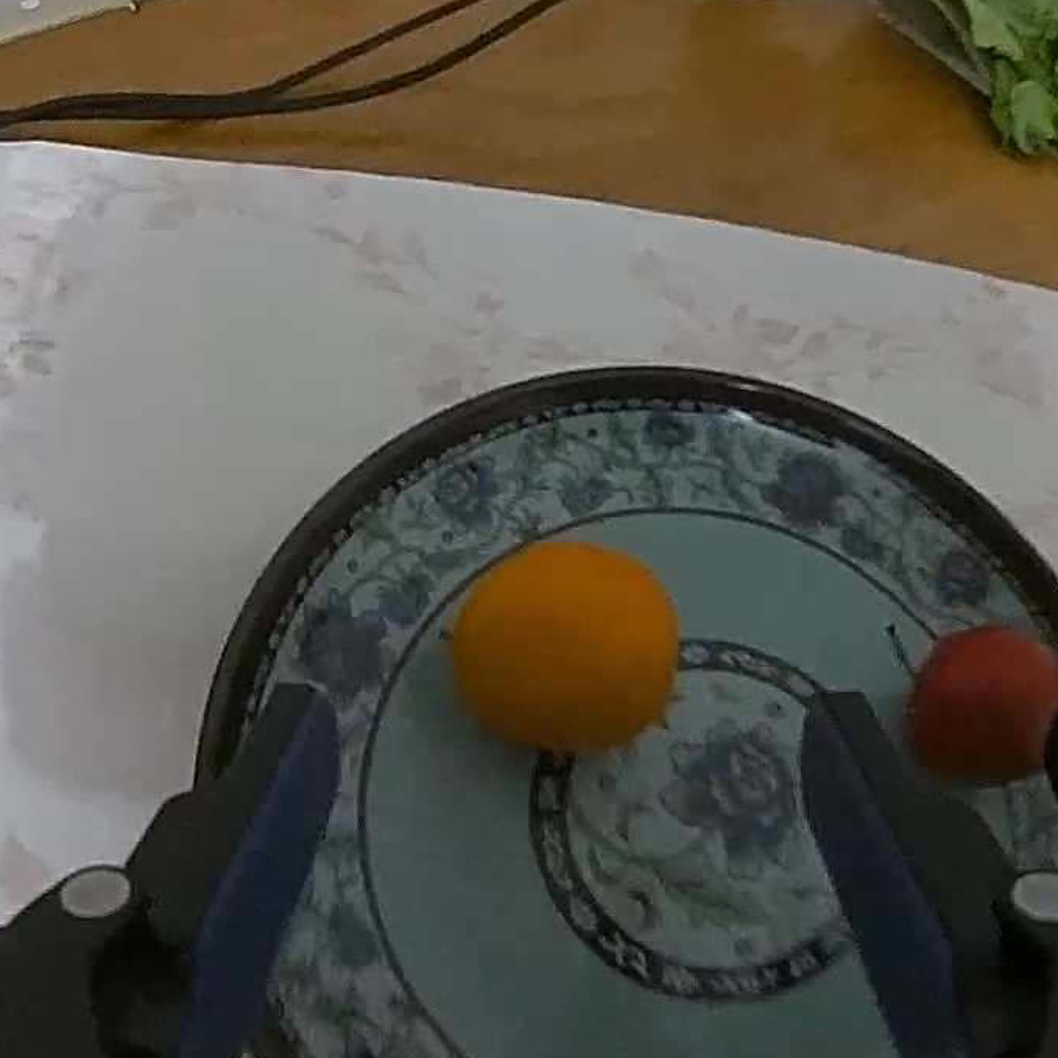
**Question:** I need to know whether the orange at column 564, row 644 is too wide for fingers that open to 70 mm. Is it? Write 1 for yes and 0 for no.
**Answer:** 0

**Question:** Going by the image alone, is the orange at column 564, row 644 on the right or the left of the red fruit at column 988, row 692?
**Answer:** left

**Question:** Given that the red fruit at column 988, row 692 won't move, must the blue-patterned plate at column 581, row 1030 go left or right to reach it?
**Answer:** right

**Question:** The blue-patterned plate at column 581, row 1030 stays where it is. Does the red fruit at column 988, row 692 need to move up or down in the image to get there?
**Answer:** down

